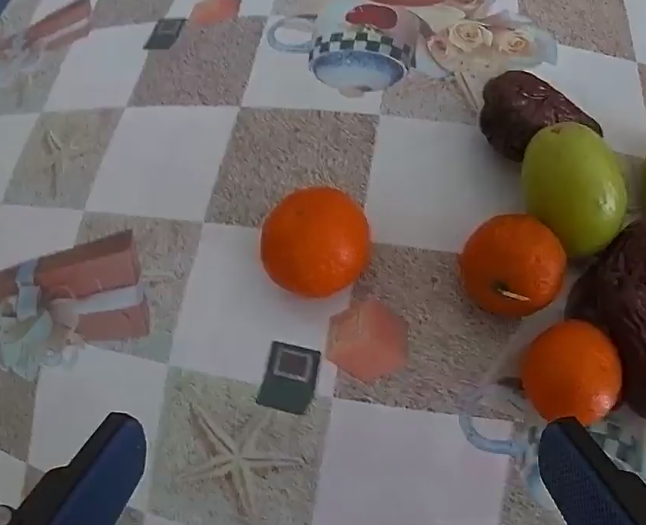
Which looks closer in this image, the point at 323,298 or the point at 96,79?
the point at 323,298

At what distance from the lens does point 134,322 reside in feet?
0.599

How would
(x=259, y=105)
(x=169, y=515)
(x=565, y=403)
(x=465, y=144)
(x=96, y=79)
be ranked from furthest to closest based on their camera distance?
1. (x=96, y=79)
2. (x=259, y=105)
3. (x=465, y=144)
4. (x=169, y=515)
5. (x=565, y=403)

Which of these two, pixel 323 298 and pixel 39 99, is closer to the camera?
pixel 323 298

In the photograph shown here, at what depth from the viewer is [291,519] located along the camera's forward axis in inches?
5.93

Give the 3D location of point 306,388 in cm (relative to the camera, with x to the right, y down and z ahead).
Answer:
(-0.6, 4.5, 16.5)

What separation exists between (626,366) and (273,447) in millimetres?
126

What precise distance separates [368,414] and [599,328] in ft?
0.278

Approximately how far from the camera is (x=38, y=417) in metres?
0.175

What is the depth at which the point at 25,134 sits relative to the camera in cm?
23.0

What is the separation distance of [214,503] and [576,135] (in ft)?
0.600

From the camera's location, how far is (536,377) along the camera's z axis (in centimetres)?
13.6

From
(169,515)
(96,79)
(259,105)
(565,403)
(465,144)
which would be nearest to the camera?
(565,403)

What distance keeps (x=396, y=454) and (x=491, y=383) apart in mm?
42

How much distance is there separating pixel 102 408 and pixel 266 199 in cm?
11.0

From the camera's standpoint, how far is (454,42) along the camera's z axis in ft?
0.683

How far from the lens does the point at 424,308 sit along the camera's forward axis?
0.170 meters

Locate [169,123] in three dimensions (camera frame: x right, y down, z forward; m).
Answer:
(-0.074, -0.067, 0.215)

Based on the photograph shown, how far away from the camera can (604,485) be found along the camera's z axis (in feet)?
0.220

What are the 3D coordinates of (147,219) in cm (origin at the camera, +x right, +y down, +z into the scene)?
(-7.7, -1.9, 19.9)

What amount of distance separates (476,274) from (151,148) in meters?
0.156

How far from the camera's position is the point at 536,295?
0.463ft

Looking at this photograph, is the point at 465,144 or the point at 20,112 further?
the point at 20,112
